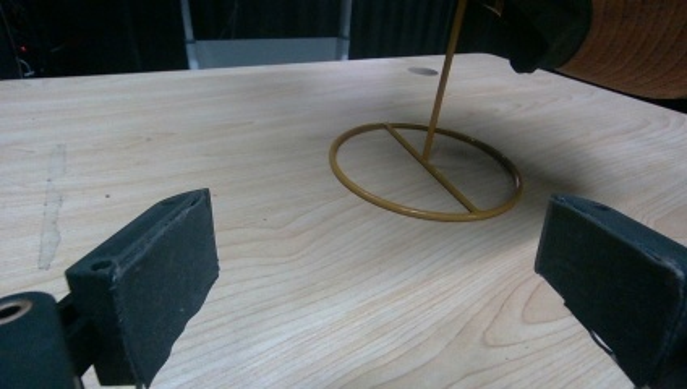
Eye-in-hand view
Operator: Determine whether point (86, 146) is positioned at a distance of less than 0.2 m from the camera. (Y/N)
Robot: N.
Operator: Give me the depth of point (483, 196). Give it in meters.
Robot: 0.266
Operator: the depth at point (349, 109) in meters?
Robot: 0.401
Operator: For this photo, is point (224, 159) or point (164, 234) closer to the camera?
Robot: point (164, 234)
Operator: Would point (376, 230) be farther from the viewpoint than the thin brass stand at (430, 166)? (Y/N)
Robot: N.
